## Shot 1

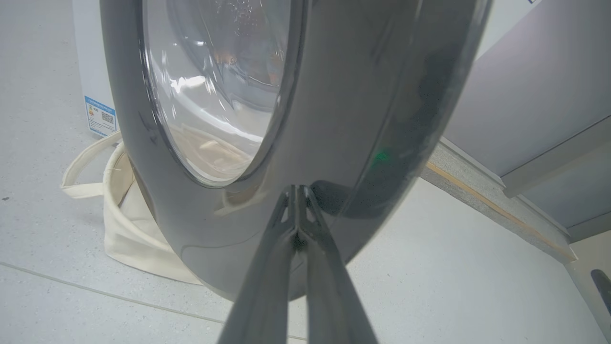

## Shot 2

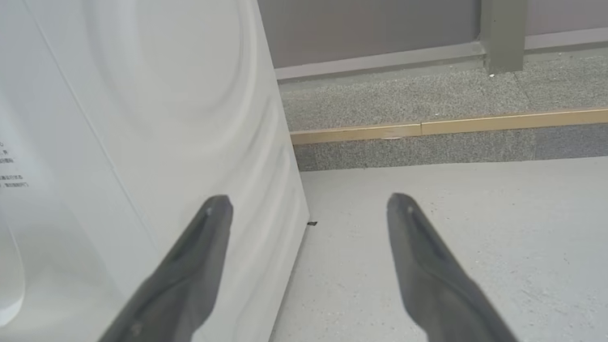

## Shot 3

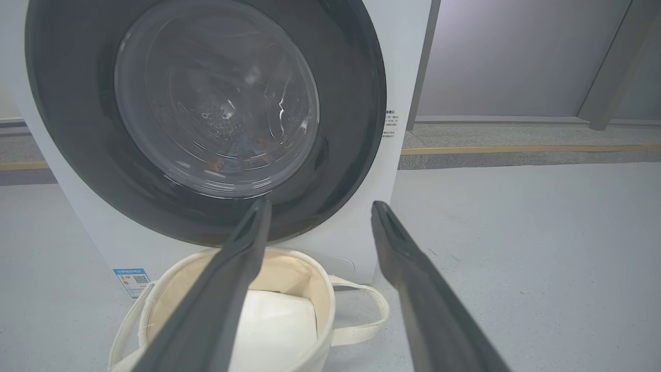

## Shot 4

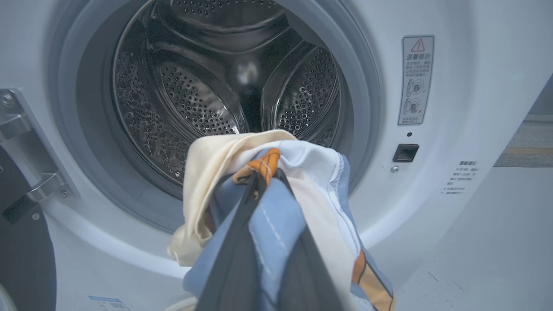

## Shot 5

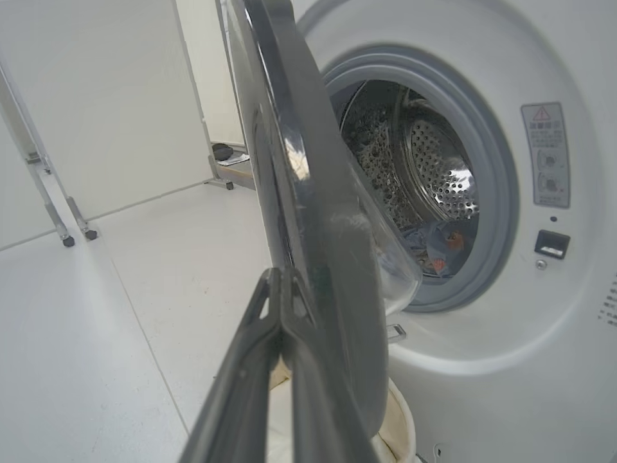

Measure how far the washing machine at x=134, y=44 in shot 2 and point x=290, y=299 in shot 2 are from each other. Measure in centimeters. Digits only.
50
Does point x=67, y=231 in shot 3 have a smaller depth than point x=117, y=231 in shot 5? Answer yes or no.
Yes.
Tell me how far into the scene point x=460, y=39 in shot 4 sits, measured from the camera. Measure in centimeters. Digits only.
16
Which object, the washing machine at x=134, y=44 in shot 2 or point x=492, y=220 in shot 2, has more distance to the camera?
point x=492, y=220 in shot 2
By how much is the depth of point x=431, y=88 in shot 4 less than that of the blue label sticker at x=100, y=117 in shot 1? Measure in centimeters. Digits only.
33
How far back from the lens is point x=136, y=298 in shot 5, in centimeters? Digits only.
110
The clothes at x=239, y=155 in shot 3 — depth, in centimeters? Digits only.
46
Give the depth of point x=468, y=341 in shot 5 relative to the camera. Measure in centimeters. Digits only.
38
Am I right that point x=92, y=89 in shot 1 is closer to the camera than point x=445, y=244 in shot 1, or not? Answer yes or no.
Yes.
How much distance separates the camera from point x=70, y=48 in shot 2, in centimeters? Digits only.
29
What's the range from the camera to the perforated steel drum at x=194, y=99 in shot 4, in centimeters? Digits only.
56
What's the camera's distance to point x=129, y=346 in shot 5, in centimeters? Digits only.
88
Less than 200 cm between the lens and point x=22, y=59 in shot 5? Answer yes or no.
Yes.
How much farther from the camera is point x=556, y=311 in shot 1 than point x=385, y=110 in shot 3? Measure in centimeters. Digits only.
105
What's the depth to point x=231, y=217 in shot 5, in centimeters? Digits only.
170
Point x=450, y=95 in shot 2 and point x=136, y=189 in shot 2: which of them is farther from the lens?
point x=450, y=95 in shot 2
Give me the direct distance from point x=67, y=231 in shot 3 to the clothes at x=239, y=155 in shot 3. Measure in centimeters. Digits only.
81
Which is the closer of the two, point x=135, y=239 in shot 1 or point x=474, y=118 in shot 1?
point x=135, y=239 in shot 1
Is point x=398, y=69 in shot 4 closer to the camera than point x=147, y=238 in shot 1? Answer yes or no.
Yes.
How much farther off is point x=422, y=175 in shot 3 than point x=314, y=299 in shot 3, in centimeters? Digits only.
71
